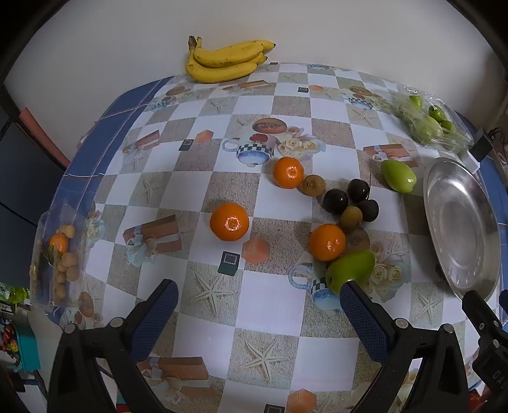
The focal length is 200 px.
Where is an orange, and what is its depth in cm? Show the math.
Pixel: (230, 218)
Edges: (216, 208), (243, 235)
Size in the image = √((243 - 216)² + (235 - 208)²) = 38 px
Real size ≈ 3.9 cm
Distance from the camera = focal length × real size / size in the image = 200 × 3.9 / 38 = 20.5 cm
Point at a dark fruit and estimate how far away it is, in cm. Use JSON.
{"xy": [336, 198], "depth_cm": 20.0}
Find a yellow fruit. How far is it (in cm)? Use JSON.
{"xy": [233, 56], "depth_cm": 31.0}
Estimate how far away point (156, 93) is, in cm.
39.1
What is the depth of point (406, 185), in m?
0.190
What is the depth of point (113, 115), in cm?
39.7
